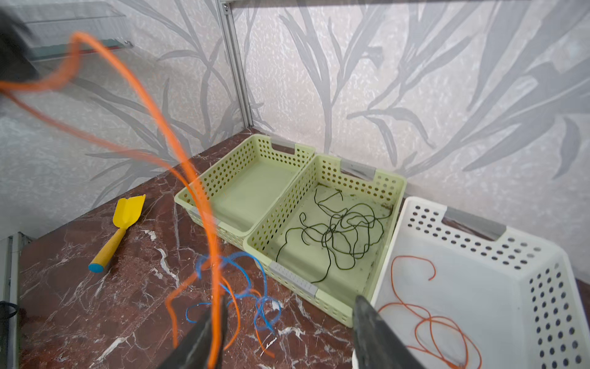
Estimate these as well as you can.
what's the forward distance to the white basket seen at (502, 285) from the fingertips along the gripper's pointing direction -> about 7.0 inches
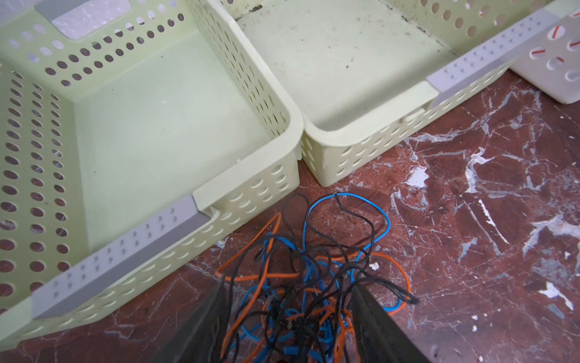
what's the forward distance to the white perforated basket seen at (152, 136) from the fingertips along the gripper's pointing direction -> about 6.2 inches
